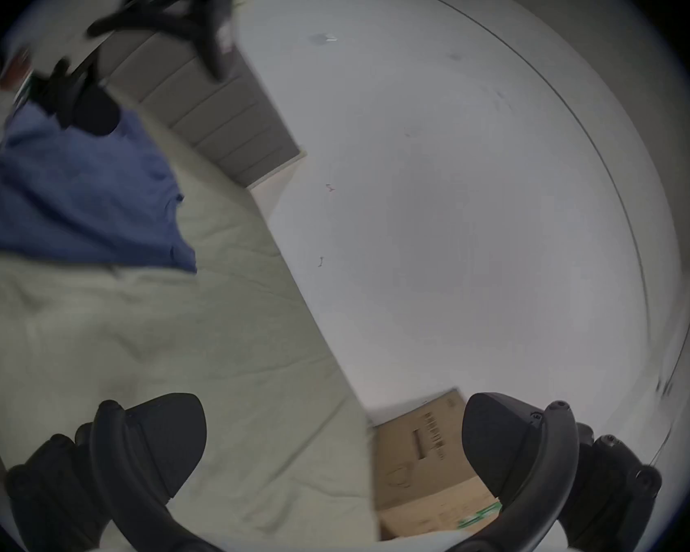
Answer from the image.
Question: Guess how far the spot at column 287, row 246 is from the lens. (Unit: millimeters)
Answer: 1175 mm

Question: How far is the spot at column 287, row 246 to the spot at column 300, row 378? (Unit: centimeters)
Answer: 72.9 cm

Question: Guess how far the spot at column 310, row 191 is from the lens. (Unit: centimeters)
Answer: 117.4 cm

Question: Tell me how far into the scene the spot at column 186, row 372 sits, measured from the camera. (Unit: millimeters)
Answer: 289 mm

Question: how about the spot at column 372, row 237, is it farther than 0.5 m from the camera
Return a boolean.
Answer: true

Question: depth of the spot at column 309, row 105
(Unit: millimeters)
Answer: 1197 mm

